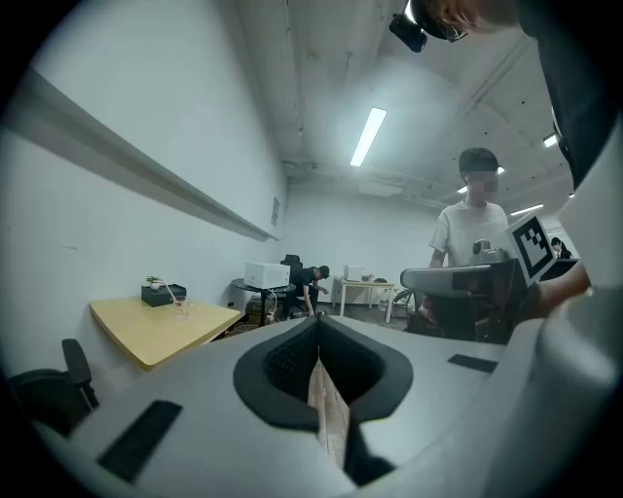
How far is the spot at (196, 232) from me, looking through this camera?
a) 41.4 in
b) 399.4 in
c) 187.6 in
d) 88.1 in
a
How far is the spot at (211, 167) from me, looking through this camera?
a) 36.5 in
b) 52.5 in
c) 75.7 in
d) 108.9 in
a
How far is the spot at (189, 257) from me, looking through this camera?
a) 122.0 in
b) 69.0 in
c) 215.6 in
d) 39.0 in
d
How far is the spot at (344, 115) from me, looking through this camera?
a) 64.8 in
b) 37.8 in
a
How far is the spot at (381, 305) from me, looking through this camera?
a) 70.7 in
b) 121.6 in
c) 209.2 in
b
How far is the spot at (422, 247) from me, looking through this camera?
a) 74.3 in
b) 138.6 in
b
